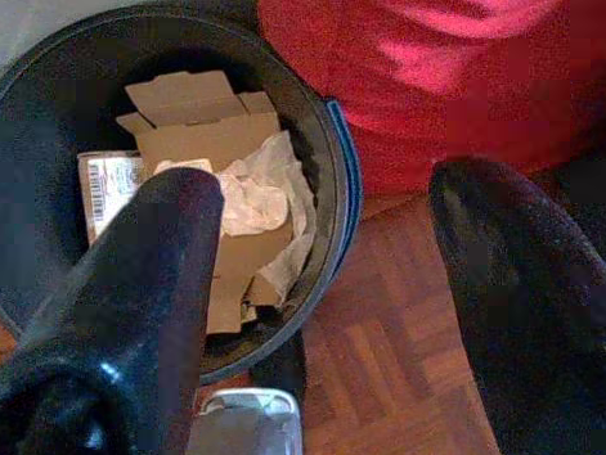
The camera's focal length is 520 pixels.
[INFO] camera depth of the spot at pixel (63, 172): 509 millimeters.
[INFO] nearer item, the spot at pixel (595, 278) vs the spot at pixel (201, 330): The spot at pixel (595, 278).
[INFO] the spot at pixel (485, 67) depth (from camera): 345 millimeters.
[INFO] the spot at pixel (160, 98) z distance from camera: 500 millimeters.
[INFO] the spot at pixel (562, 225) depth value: 69 millimeters.
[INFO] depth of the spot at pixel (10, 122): 420 millimeters.
